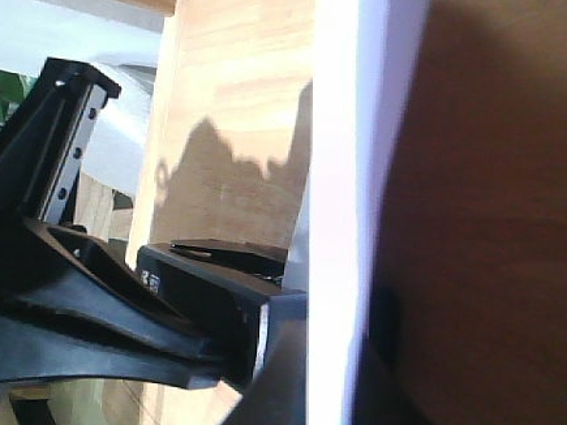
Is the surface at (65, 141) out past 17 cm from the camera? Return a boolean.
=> true
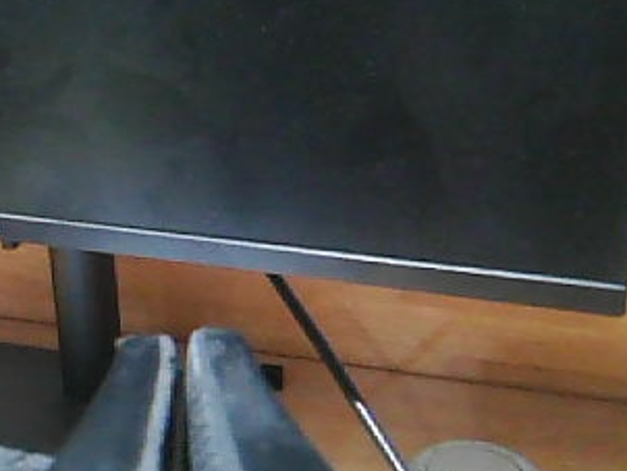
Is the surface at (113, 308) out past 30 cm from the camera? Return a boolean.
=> true
